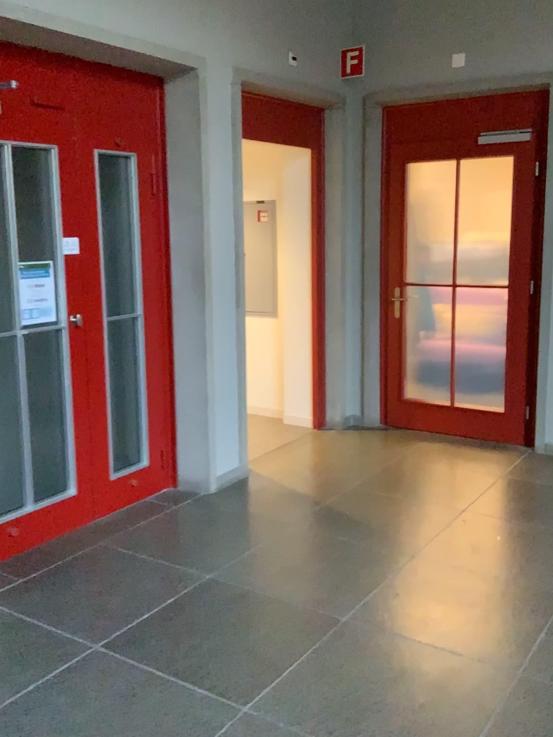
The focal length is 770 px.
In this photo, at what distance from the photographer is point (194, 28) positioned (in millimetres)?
4061

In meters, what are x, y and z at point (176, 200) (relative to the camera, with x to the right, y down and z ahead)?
(-0.56, -0.93, 4.22)

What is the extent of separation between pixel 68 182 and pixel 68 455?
4.54 feet

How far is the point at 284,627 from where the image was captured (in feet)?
9.93

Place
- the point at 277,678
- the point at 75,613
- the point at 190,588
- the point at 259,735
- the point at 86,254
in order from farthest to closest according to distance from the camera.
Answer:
the point at 86,254
the point at 190,588
the point at 75,613
the point at 277,678
the point at 259,735

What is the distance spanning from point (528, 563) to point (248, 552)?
4.26ft

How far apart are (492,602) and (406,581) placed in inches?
14.9

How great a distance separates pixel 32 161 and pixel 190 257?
108cm

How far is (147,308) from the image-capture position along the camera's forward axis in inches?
172

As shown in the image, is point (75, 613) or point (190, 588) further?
point (190, 588)

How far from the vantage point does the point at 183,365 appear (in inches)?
175

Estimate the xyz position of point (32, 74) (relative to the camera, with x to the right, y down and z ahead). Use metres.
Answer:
(-1.13, -1.37, 3.50)

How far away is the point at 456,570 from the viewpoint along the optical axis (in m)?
3.49

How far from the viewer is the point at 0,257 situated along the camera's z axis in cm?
348

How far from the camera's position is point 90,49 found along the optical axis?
3.55m

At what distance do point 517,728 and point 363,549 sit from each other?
53.7 inches

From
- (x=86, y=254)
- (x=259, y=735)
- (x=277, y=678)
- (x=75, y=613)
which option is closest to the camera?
(x=259, y=735)

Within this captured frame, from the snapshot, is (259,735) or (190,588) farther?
(190,588)

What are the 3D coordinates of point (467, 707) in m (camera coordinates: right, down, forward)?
(0.62, 1.10, 2.53)

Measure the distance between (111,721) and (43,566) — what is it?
1.21 metres

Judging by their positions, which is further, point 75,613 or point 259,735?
point 75,613

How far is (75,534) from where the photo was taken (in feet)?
12.9

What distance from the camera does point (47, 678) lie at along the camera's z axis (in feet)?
8.85
